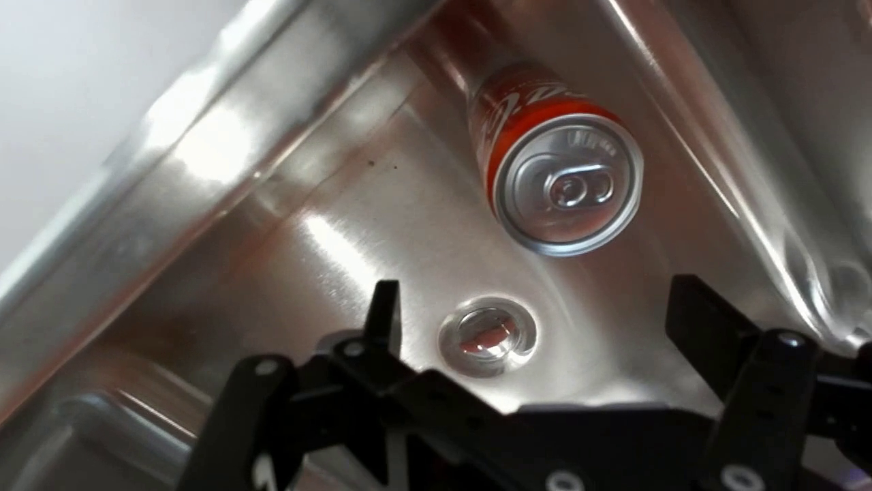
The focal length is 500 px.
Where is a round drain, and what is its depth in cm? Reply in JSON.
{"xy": [488, 331], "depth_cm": 33.4}
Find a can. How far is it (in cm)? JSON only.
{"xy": [558, 154], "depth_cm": 17.2}
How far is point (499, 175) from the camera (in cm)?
17.5
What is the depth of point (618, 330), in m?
0.33
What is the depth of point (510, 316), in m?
0.33
